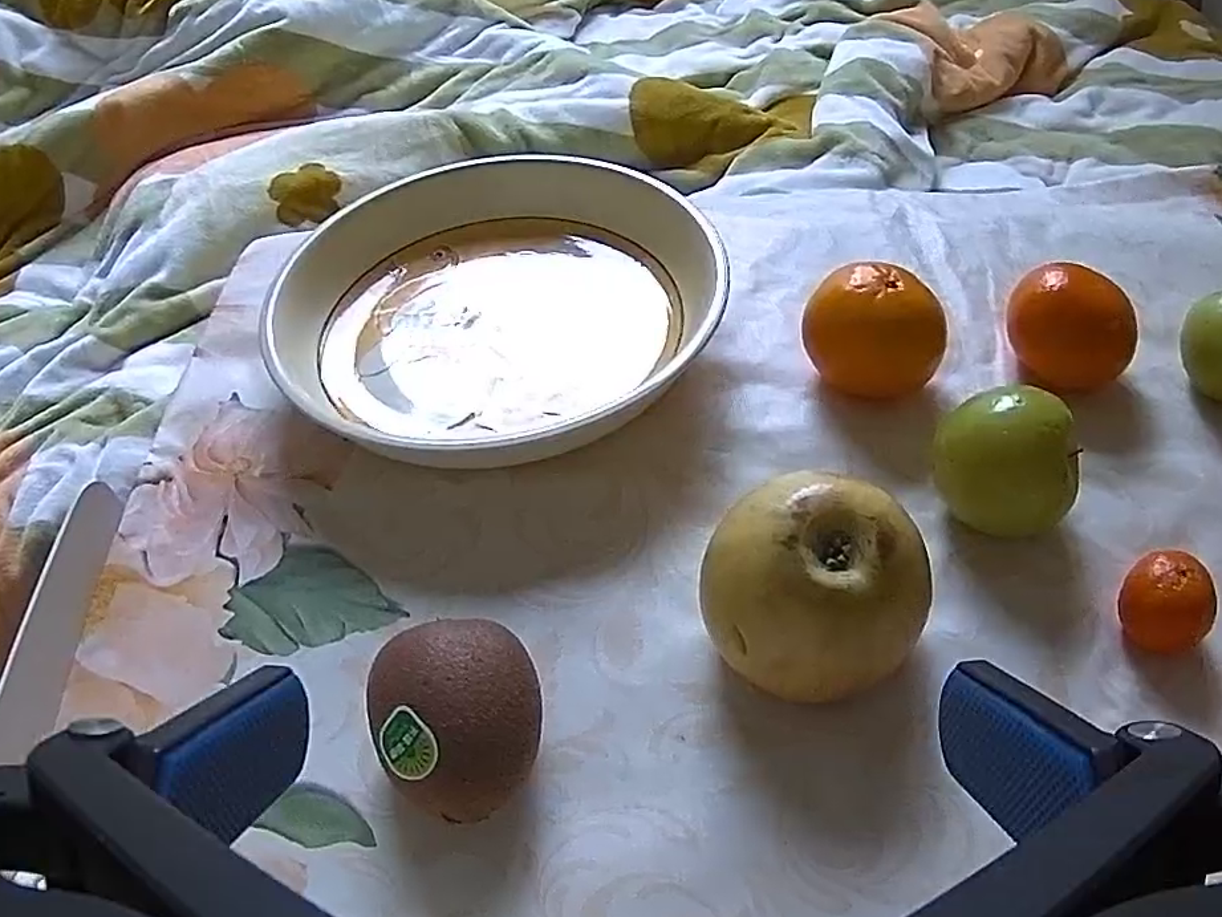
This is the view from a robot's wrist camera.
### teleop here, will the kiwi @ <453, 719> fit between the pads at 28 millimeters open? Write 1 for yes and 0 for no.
0

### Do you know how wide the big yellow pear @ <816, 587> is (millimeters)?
69 millimeters

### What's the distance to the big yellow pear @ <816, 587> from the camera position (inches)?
10.7 inches

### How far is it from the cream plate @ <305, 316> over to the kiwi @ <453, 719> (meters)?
0.226 meters

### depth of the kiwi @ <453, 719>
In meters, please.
0.265 meters

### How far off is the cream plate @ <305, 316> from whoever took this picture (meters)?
0.421 meters

